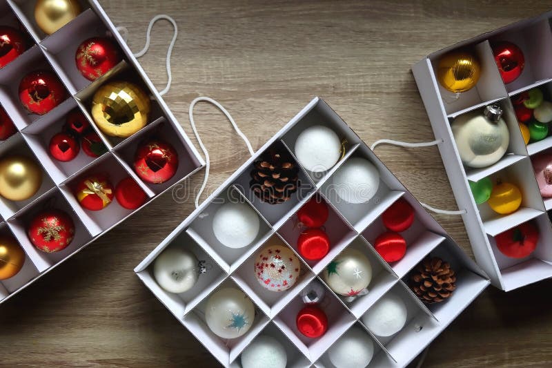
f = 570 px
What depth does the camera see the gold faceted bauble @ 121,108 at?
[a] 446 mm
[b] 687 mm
[b]
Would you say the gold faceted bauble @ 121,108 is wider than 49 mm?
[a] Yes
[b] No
[a]
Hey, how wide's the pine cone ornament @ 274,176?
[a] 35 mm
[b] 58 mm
[b]
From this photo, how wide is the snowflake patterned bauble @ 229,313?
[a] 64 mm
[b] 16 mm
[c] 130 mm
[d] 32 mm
[a]
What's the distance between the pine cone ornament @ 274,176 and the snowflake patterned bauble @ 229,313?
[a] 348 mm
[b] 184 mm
[b]
